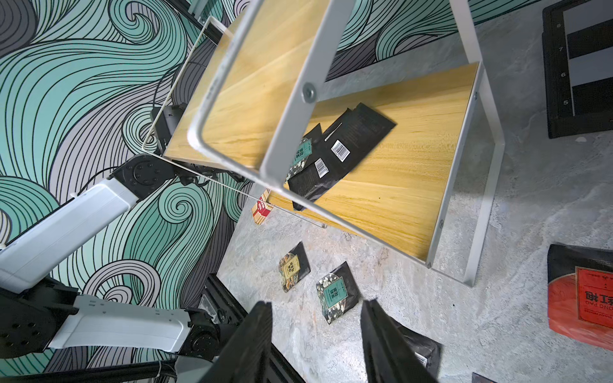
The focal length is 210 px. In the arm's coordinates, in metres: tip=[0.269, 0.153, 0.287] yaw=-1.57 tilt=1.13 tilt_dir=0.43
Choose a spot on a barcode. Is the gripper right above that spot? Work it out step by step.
Barcode: at (341, 152)
Where the gripper would land: (458, 315)
Gap right in the image ~ -0.054 m
Gap up in the image ~ 0.179 m
Image right, in the arm's axes = (cos(yaw), sin(yaw)) = (cos(-1.57), sin(-1.57)) = (0.001, -1.000)
Image up, in the arm's axes = (-sin(yaw), cos(yaw)) = (1.000, 0.001)
Move = gap right * image right + gap up * image up = -0.054 * (0.001, -1.000) + 0.179 * (1.000, 0.001) = (0.179, 0.054) m
New position = tip + move = (0.269, 0.153) + (0.179, 0.054) = (0.448, 0.207) m
Length of the move = sqrt(0.179**2 + 0.054**2) = 0.187 m
Lined up (within 0.02 m)? 0.187 >= 0.02, so no
